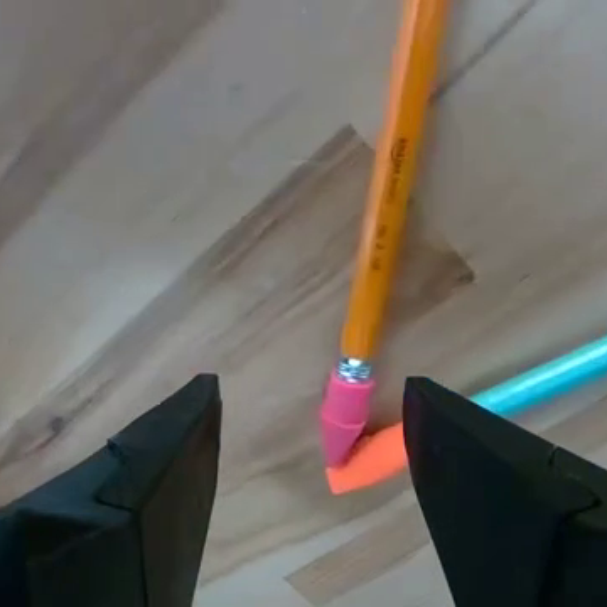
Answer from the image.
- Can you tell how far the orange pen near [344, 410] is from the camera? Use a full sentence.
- Relative to the camera, the orange pen near [344, 410] sits at a depth of 13.4cm.
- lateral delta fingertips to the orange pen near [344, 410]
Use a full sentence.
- The left-right offset of the orange pen near [344, 410] with respect to the end effector is 0.8cm right.
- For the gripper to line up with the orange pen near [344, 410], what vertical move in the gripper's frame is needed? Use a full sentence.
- In the end effector frame, the vertical misalignment between the approach axis and the orange pen near [344, 410] is 1.4cm down.
